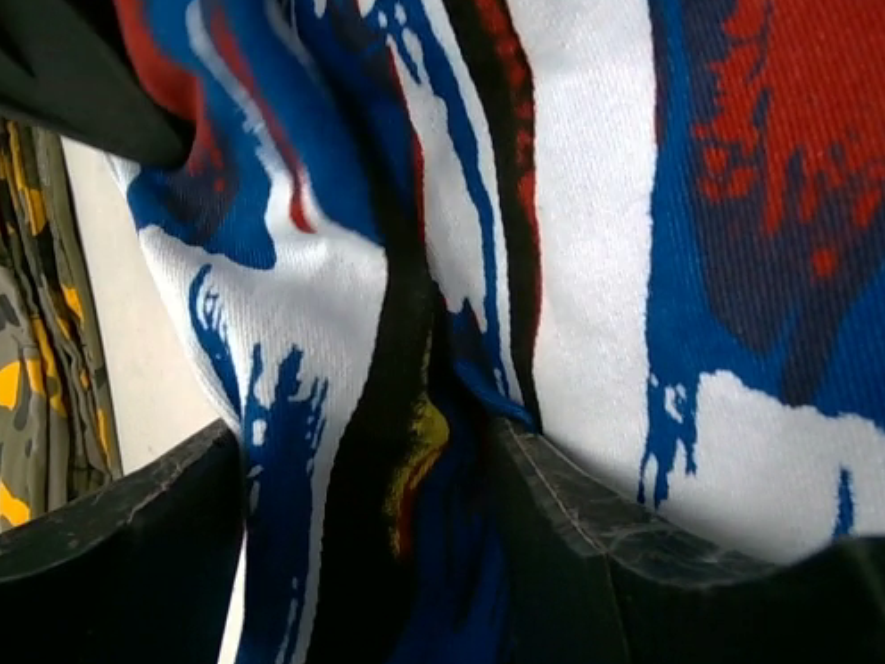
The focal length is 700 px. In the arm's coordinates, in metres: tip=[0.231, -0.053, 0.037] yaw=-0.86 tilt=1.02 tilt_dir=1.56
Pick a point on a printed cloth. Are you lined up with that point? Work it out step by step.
Printed cloth: at (621, 186)
Going straight down, the gripper lands at: (371, 433)
Error right in the picture: about 0.044 m
Error up in the picture: about 0.053 m
Picture right, in the arm's axes = (cos(yaw), sin(yaw)) = (cos(-0.86), sin(-0.86)) = (0.652, -0.758)
Picture up, in the arm's axes = (-sin(yaw), cos(yaw)) = (0.758, 0.652)
Move = error right * picture right + error up * picture up = 0.044 * (0.652, -0.758) + 0.053 * (0.758, 0.652) = (0.069, 0.001) m
Target = tip + move = (0.231, -0.053) + (0.069, 0.001) = (0.300, -0.052) m
Length of the move = sqrt(0.069^2 + 0.001^2) = 0.069 m
Lined up (within 0.02 m)? 0.069 >= 0.02, so no
